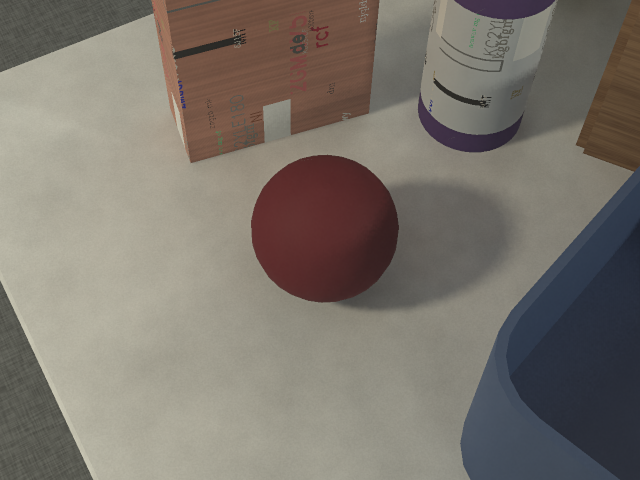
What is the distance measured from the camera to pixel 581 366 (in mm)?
445

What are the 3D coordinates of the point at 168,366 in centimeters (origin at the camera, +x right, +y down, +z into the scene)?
(-6.8, 5.7, 44.5)

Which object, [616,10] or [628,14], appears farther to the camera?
[616,10]

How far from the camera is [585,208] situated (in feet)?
1.623

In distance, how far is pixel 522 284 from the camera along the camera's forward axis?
47.1 centimetres

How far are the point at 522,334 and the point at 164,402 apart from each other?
159 mm

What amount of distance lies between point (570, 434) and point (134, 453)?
0.189m

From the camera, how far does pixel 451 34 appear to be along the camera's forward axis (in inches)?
17.80

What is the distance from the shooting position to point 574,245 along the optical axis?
37.8cm

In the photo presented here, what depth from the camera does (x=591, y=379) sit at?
0.442 m

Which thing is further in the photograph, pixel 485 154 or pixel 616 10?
pixel 616 10

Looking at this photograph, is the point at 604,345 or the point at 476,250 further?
the point at 476,250

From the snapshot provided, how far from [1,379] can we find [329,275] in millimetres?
952

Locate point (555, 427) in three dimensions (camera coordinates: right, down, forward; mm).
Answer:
(103, 82, 429)

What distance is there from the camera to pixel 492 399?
1.182ft

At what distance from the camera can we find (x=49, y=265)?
1.548ft

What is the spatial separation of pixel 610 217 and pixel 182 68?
0.198 meters
